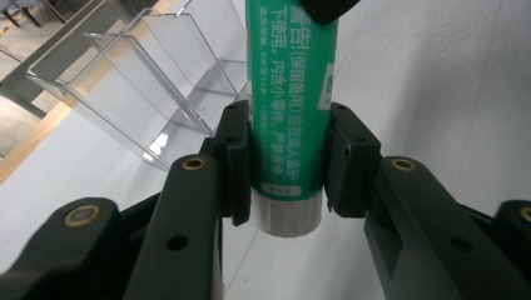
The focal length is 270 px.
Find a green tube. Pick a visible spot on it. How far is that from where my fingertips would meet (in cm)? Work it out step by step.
Where the fingertips would meet: at (277, 138), depth ~ 10.8 cm
Green tube: at (292, 44), depth ~ 7.8 cm
Forward = object depth - fingertip depth = 7.8 - 10.8 = -3.0 cm
Right of the fingertips ~ 0.3 cm
Down from the fingertips ~ -2.6 cm
Total distance = sqrt(forward**2 + right**2 + down**2) = sqrt((-3.0)**2 + 0.3**2 + (-2.6)**2) = 4.0 cm
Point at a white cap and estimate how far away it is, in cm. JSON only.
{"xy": [286, 219], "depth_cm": 9.9}
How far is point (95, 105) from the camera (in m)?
0.142
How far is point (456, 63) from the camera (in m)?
0.183
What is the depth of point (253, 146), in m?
0.095
